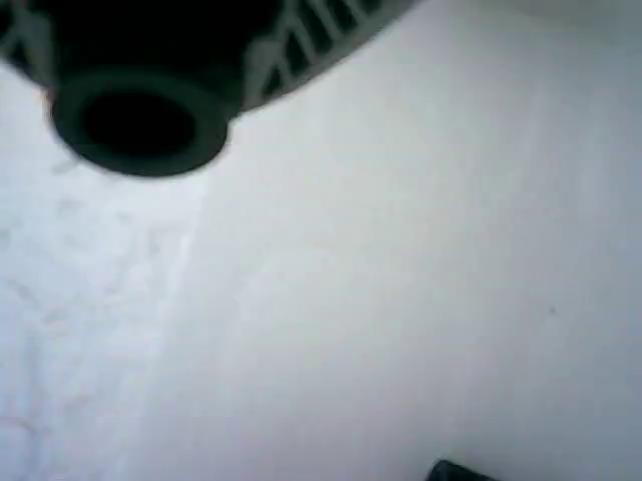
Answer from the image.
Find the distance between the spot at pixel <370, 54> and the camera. about 24.2 cm
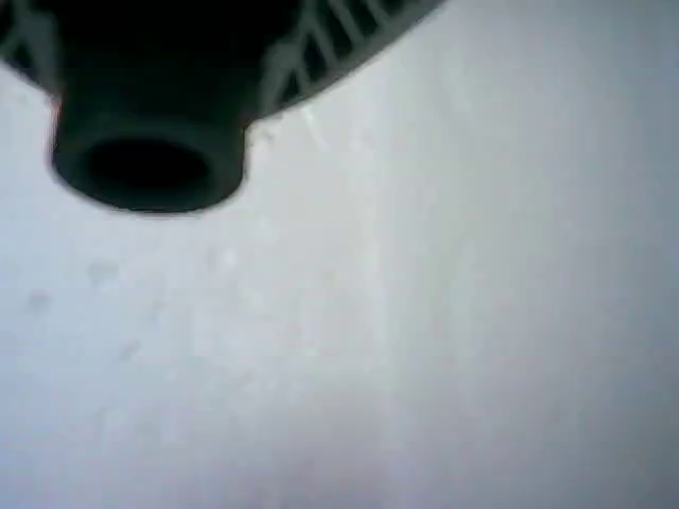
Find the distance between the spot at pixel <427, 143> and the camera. about 21.6 cm
